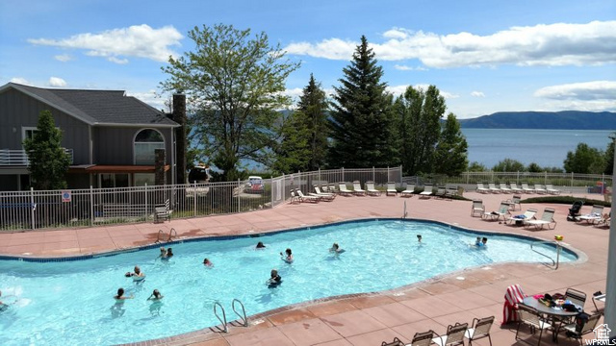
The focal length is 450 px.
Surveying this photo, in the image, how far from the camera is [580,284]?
1220 centimetres

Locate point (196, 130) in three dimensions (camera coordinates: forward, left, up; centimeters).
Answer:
(3394, 844, 325)

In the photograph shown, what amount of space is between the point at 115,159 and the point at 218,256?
40.6 feet

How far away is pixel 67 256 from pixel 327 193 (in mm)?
15756

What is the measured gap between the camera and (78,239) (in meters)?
17.6

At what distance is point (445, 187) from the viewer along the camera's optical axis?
29.6 m

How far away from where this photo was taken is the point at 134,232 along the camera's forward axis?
1900cm

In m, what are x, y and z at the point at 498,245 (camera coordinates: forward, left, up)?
(18.47, -7.86, -3.00)

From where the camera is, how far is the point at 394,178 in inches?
1305

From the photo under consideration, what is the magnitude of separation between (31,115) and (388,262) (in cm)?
2100

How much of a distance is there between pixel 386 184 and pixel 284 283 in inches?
650

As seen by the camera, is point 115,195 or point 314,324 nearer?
point 314,324

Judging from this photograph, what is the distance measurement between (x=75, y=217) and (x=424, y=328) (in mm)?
18414

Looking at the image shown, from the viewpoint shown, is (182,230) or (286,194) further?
(286,194)

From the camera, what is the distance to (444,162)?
1570 inches

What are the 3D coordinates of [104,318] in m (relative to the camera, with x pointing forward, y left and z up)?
(12.19, 5.55, -3.98)

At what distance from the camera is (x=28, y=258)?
1527cm

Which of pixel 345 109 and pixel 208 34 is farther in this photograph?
pixel 345 109

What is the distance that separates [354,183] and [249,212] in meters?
9.28

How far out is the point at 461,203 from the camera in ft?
88.5

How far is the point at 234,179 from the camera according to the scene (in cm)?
2508

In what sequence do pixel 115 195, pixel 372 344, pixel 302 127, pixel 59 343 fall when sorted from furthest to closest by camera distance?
pixel 302 127 > pixel 115 195 > pixel 59 343 > pixel 372 344

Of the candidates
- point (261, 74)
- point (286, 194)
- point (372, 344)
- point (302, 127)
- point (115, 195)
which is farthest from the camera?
point (302, 127)
